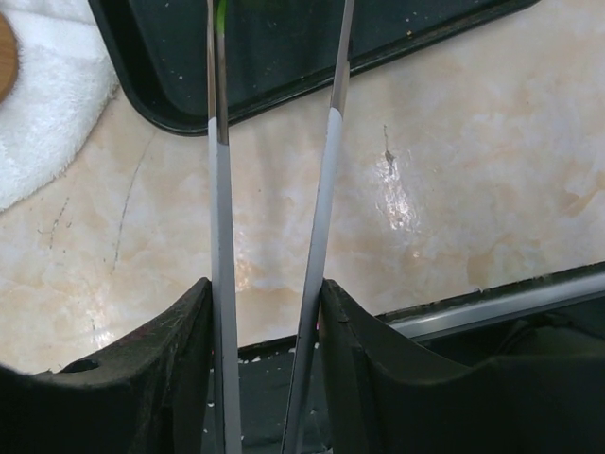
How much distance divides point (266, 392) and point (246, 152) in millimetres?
137

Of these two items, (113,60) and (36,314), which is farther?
(36,314)

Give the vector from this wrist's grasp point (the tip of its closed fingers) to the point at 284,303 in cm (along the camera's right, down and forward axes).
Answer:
(0.1, 2.2, 8.5)

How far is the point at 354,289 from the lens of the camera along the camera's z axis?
0.767 feet

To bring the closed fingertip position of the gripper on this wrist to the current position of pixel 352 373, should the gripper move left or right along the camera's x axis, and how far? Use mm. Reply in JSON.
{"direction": "right", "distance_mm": 21}

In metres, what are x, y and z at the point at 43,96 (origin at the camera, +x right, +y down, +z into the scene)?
(-0.141, -0.070, 0.213)

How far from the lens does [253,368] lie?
0.232 meters

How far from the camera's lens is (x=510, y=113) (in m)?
0.231

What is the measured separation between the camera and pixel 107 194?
23.1 centimetres

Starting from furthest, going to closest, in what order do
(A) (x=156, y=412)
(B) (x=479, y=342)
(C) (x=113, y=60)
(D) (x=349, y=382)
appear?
1. (B) (x=479, y=342)
2. (C) (x=113, y=60)
3. (D) (x=349, y=382)
4. (A) (x=156, y=412)

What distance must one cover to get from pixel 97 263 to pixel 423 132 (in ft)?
0.660

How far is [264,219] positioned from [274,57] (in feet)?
0.299

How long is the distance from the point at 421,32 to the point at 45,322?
0.892ft

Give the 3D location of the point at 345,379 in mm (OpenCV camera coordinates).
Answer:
(9, 34, 91)

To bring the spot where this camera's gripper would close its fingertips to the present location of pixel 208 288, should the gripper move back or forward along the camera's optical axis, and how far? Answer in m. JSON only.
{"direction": "back", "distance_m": 0.020}

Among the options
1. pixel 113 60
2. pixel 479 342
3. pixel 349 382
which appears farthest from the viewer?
pixel 479 342

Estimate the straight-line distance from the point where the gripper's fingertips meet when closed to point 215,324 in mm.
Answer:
29

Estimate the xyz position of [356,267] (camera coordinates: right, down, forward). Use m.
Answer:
(0.030, 0.023, 0.233)

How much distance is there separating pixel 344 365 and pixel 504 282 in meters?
0.177

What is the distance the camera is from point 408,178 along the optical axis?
0.232 m

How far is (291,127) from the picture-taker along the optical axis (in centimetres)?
23.1

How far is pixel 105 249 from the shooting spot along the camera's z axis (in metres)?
0.232

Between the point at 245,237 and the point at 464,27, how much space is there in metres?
0.156

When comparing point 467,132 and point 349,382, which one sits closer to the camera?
point 349,382

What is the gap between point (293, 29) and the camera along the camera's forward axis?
228 mm

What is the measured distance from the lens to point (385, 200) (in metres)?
0.232
